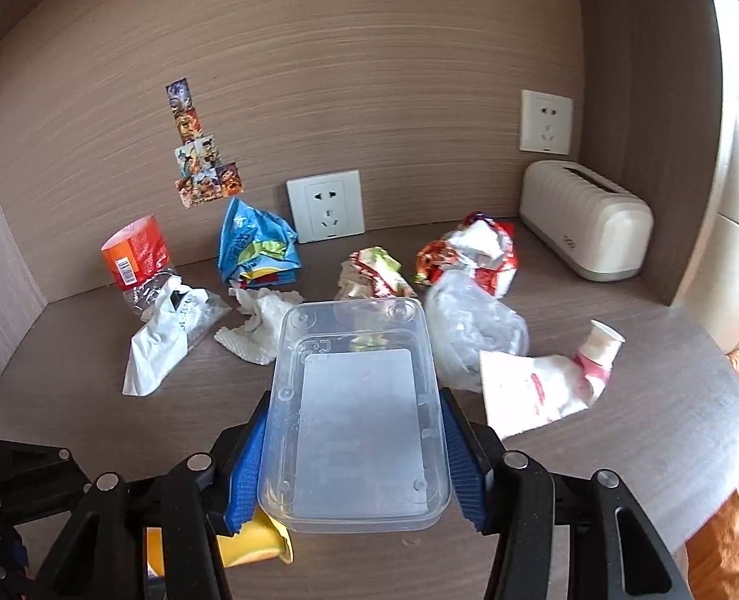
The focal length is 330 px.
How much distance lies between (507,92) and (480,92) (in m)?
0.039

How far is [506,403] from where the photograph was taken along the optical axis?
6.51 inches

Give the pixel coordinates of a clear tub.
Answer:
[359,411]

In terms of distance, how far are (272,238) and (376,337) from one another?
24.4 cm

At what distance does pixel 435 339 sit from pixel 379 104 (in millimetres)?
271

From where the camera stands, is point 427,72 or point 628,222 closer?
point 628,222

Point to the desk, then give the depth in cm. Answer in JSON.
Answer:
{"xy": [627, 372], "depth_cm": 20.9}

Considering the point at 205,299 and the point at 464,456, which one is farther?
the point at 205,299

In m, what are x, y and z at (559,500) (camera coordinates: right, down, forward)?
(0.049, 0.050, 0.062)

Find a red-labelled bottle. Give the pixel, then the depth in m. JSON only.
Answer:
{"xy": [138, 262], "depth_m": 0.288}

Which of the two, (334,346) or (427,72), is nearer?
(334,346)

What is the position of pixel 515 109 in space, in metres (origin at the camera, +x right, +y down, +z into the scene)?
(0.186, -0.244, 0.338)

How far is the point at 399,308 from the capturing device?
12.5 cm

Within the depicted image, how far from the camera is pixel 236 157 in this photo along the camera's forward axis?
0.340 meters

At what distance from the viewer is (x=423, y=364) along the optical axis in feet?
0.354

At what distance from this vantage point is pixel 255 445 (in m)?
0.088

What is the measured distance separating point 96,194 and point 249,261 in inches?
10.76

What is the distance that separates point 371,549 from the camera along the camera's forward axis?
0.140 m

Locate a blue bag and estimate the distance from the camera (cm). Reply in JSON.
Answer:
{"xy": [257, 244], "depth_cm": 31.2}

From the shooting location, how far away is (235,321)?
0.986 ft

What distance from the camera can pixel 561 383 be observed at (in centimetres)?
20.2
